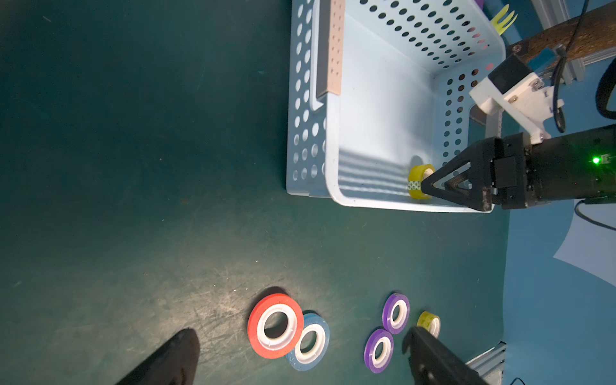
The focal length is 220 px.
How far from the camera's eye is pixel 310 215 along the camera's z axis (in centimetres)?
22.8

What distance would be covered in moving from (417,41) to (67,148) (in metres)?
0.363

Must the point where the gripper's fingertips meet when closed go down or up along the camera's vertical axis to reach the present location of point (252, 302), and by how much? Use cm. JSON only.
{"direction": "down", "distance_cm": 3.5}

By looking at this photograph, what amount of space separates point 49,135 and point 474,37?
420mm

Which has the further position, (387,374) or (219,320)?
(387,374)

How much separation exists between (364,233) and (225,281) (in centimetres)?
17.1

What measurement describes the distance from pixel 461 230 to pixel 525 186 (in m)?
0.259

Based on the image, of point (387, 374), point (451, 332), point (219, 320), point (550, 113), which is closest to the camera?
point (219, 320)

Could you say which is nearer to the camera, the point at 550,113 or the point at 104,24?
the point at 104,24

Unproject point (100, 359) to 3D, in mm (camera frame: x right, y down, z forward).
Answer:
(-137, 97, 143)

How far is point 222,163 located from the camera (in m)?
0.178

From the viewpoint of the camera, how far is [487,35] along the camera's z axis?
266 mm

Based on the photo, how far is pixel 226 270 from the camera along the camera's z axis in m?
0.184

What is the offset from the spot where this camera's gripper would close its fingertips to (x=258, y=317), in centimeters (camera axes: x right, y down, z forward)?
(-4.2, 4.6, 10.1)

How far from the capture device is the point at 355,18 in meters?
0.243

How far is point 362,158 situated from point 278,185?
0.116 meters

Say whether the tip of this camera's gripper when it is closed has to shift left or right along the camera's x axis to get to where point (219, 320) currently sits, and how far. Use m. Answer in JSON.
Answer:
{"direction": "left", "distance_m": 0.073}

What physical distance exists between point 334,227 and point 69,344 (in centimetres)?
22.1

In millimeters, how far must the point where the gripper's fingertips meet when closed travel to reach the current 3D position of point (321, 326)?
162

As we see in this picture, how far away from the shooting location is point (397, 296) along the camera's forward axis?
0.309 metres

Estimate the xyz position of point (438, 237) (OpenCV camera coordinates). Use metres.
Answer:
(0.231, 0.056, 0.372)

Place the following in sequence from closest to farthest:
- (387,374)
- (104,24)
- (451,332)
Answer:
(104,24)
(387,374)
(451,332)

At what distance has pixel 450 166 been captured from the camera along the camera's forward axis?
236mm

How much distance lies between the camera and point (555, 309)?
512 mm

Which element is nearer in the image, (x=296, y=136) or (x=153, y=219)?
(x=153, y=219)

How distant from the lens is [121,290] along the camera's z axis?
5.79 inches

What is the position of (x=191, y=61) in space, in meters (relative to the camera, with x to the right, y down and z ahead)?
(-0.085, -0.100, 0.162)
